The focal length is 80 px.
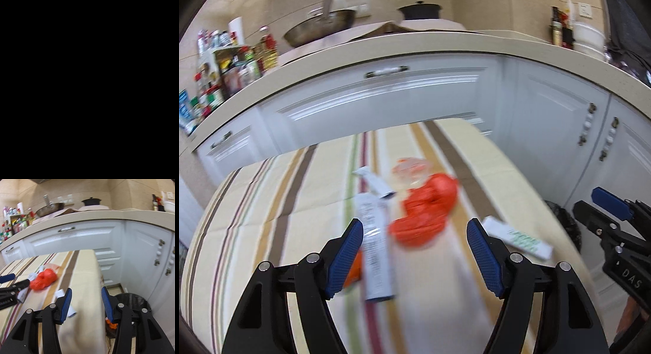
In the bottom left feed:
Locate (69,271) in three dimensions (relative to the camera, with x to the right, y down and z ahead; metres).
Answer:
(-0.064, 0.017, 0.289)

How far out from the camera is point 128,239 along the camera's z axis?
0.536 m

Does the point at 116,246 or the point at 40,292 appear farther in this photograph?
the point at 116,246

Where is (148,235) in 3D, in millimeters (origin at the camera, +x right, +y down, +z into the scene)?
(303, -155, 303)

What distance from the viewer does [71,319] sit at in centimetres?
14.1

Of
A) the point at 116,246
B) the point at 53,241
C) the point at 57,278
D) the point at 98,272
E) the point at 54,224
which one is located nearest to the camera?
the point at 57,278

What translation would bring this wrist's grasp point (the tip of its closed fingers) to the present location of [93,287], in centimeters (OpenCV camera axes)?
(1.5, 1.4, 8.7)

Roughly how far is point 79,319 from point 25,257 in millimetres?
719

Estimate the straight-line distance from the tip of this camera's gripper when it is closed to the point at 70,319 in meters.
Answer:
0.075

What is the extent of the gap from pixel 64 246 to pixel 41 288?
430 mm

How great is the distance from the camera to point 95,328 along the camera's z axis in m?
0.124

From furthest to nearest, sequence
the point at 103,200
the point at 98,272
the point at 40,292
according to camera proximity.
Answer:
the point at 103,200 > the point at 98,272 > the point at 40,292

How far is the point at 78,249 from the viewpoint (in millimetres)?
602

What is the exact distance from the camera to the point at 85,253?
403mm

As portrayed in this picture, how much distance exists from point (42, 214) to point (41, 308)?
0.799 m

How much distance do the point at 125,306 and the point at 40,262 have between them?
1.429 feet

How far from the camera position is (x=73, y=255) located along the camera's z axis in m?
0.396

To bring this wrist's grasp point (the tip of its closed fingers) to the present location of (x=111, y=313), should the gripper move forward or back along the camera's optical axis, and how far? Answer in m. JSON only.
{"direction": "back", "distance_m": 0.063}

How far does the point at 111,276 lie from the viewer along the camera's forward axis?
77.2 cm

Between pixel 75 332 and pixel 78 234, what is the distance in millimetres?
549

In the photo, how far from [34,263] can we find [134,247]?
61.7 cm

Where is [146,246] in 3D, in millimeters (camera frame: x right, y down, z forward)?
(309, -110, 342)

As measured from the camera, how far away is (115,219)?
49.2 centimetres

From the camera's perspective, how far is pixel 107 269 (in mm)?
724

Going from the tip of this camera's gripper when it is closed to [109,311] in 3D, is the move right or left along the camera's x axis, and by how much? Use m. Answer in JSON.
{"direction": "right", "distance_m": 0.023}

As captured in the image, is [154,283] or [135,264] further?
[135,264]

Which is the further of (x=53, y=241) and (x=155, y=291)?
(x=53, y=241)
